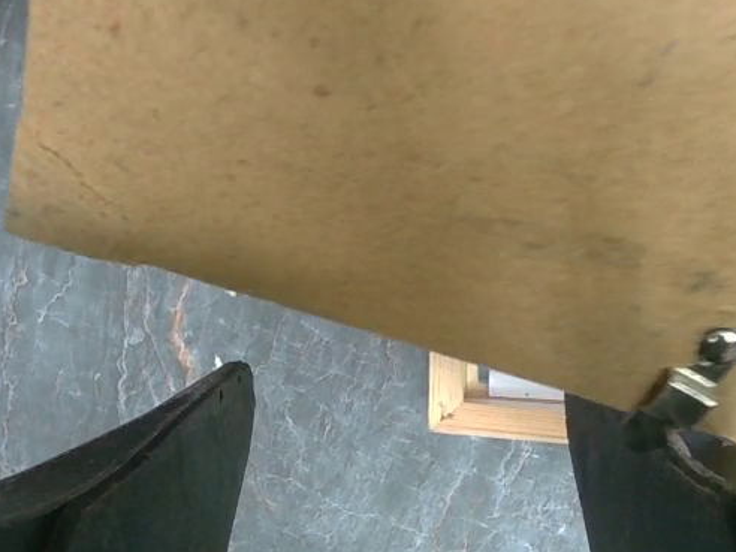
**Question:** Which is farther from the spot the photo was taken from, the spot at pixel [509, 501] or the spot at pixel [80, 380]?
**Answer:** spot at pixel [80, 380]

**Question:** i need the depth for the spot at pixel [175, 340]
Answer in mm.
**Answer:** 328

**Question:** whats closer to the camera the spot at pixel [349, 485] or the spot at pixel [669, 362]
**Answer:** spot at pixel [669, 362]

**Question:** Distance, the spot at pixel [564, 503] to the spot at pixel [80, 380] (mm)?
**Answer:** 251

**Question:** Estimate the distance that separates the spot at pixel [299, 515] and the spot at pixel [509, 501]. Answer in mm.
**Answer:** 104

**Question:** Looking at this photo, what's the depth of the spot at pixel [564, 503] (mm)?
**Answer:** 285

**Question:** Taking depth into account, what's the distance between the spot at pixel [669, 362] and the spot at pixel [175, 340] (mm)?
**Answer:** 268

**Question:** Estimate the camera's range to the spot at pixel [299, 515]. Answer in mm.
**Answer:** 321

